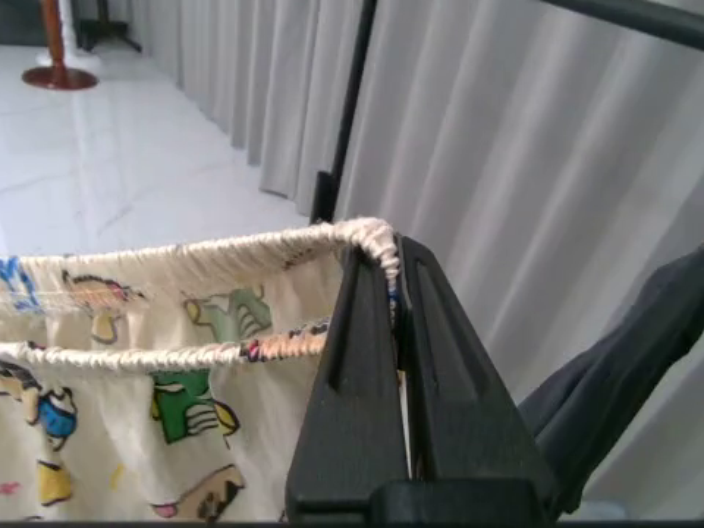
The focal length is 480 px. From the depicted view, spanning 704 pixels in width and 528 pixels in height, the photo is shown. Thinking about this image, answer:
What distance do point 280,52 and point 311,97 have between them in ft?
0.969

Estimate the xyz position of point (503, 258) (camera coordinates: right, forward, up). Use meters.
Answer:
(0.429, 1.343, 0.014)

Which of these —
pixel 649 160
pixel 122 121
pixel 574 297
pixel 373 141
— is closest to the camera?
pixel 649 160

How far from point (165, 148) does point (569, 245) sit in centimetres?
194.0

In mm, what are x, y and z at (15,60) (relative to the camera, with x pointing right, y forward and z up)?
(-1986, 2746, 1199)

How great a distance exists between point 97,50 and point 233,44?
1491 millimetres

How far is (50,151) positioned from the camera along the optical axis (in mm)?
2073

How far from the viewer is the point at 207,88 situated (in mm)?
2642

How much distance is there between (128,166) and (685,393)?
2.183 meters

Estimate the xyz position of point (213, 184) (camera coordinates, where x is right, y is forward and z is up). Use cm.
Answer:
(-63.6, 216.8, 36.6)

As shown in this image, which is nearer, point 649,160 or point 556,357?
point 649,160

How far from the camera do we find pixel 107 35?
11.228 ft

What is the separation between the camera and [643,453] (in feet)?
3.568

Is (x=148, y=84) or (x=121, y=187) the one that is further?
(x=148, y=84)

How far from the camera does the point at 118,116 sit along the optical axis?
8.124ft

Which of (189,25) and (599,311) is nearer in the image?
(599,311)

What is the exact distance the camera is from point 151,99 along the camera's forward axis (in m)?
2.759

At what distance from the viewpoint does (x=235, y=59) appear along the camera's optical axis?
228.1 centimetres

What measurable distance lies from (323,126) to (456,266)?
0.795m

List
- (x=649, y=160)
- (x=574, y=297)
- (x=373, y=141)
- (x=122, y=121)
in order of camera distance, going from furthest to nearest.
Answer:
(x=122, y=121) > (x=373, y=141) > (x=574, y=297) > (x=649, y=160)

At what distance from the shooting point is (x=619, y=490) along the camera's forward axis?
117.0cm

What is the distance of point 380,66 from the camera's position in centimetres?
154.0

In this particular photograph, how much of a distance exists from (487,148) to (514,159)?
94 millimetres
